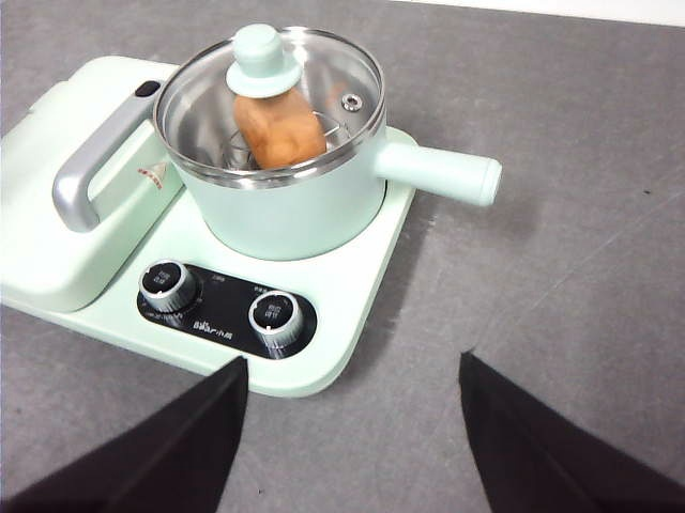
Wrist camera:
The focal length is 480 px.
- lateral and vertical gripper move to the orange-brown potato at pixel [280, 128]: Left by 4.8 centimetres and up by 3.3 centimetres
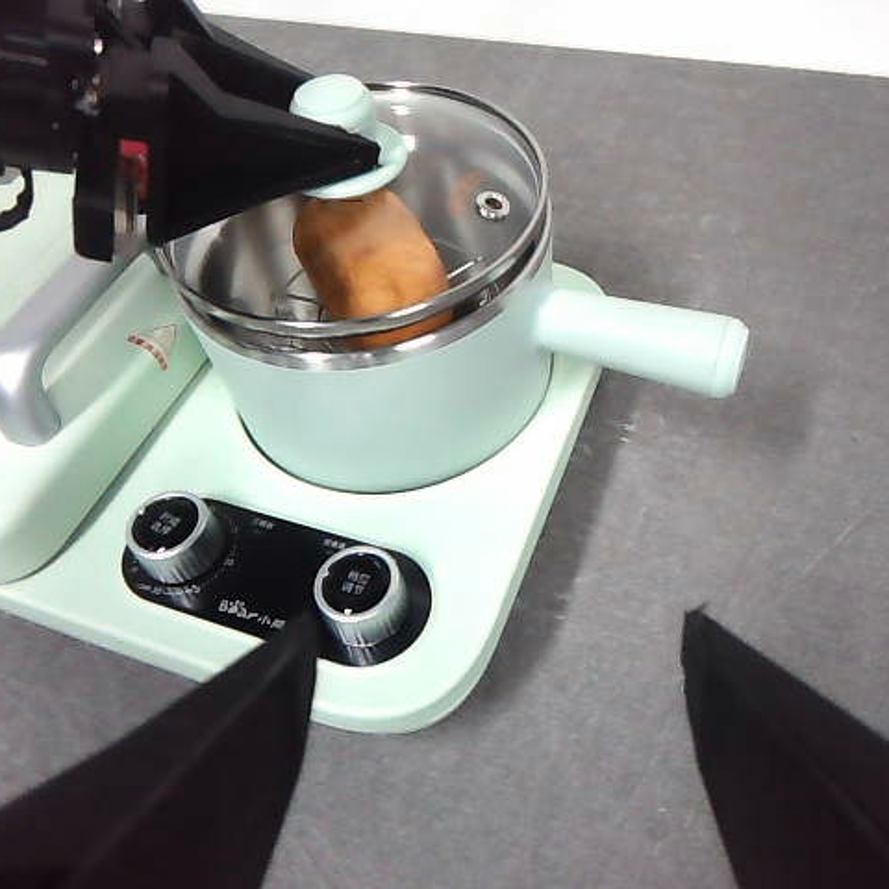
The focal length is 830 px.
- lateral and vertical gripper move to the lid: Left by 2.2 centimetres and up by 5.1 centimetres
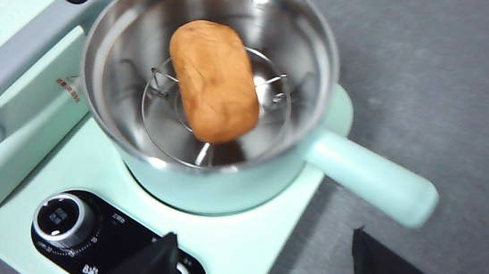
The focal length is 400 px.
- lateral and vertical gripper move to the potato: Left by 3.2 centimetres and up by 2.1 centimetres
